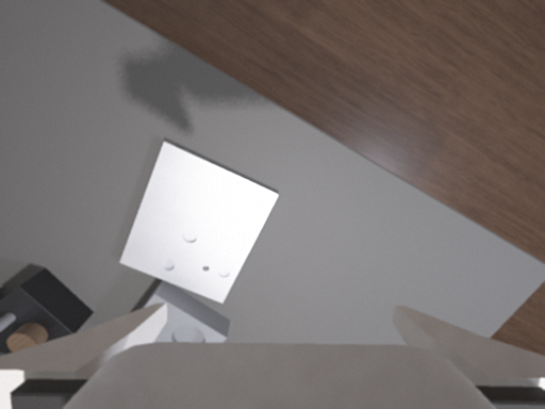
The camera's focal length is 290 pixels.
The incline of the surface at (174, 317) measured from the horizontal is 0 deg.
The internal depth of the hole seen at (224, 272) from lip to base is 0.3 cm.
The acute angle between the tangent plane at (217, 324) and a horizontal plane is 89 deg.
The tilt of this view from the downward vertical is 18 deg.
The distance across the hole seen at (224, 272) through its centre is 1.4 cm.
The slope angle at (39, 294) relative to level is 90 deg.
